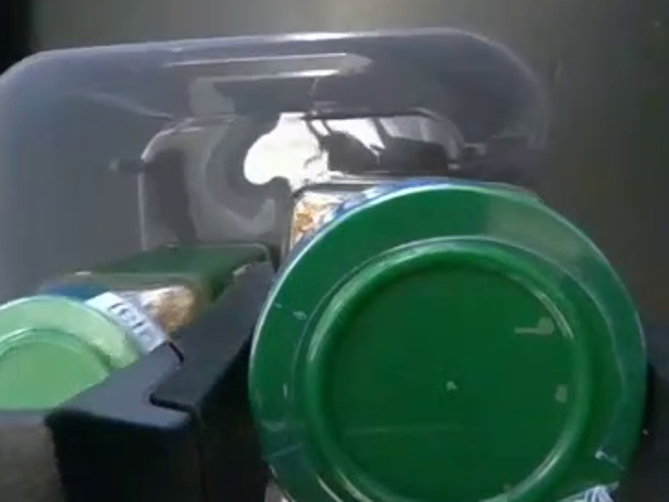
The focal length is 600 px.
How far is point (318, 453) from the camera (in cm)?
6.5
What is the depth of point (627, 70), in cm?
21.3
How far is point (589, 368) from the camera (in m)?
0.06
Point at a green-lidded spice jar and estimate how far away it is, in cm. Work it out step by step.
Position in the image: (447, 342)
Opposite edges: (252, 348), (646, 348)
Size in pixels = 646 - 252 = 394 px
Real size ≈ 4.3 cm
Depth = focal length · real size / size in pixels = 600 · 4.3 / 394 = 6.5 cm
